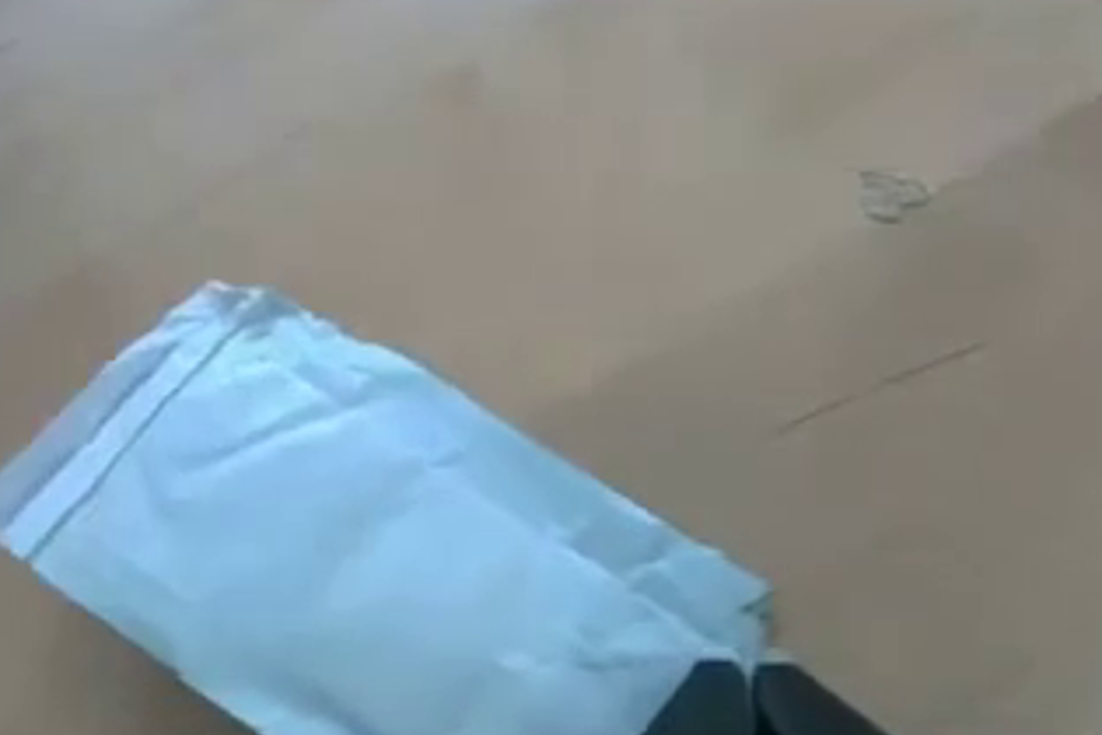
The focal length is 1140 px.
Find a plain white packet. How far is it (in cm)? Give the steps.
Location: (442, 614)
Edges: (256, 733), (485, 414)
Span in pixels = √((485 - 256)² + (733 - 414)²) = 393 px
True span ≈ 3.6 cm
Distance from the camera = focal length · true span / span in pixels = 1140 · 3.6 / 393 = 10.4 cm
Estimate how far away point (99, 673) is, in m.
0.12
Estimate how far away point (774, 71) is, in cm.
12.8
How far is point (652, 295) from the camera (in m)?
0.12
